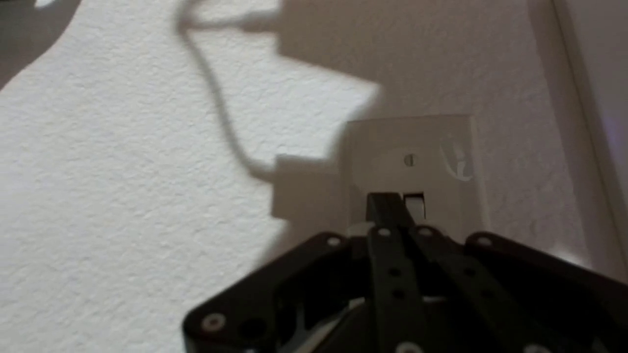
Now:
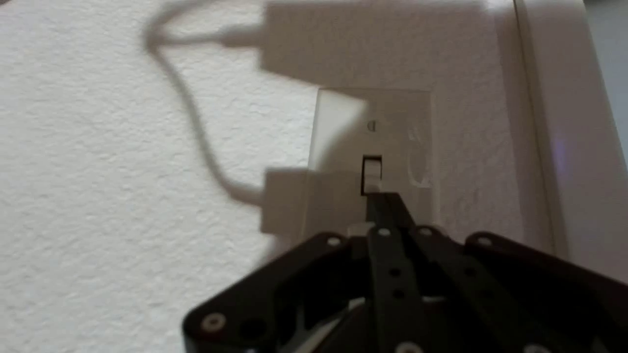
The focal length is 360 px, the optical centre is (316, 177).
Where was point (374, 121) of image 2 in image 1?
[410, 155]
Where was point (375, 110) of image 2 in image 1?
[411, 141]
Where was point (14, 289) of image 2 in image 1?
out of view
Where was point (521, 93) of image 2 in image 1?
[572, 106]
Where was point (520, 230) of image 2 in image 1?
[589, 265]
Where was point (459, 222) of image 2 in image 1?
hidden
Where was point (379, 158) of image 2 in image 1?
[421, 194]
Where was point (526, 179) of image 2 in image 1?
[589, 205]
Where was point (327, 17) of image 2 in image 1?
[349, 43]
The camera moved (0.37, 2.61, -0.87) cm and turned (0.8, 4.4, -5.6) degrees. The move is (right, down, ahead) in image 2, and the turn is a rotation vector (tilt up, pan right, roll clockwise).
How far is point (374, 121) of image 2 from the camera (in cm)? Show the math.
In image 1: (410, 155)
Lens distortion: small
Corrected for the turn = (410, 155) rotated by (-0.8, -4.4, 5.6) degrees = (382, 168)
Parallax in y = 168 − 121 = 47 px
Pixels from centre = 168 − 177 = -9 px
Depth = (focal length × move down − pixels from centre × move ahead) ÷ parallax = (360 × 2.61 − (-9) × (-0.87)) ÷ 47 = (939.6 − 7.83) ÷ 47 = 931.77 ÷ 47 = 19.8 cm
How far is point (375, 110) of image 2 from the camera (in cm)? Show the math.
In image 1: (411, 141)
Lens distortion: small
Corrected for the turn = (411, 141) rotated by (-0.8, -4.4, 5.6) degrees = (385, 155)
Parallax in y = 155 − 110 = 45 px
Pixels from centre = 155 − 177 = -22 px
Depth = (focal length × move down − pixels from centre × move ahead) ÷ parallax = (360 × 2.61 − (-22) × (-0.87)) ÷ 45 = (939.6 − 19.14) ÷ 45 = 920.46 ÷ 45 = 20.5 cm
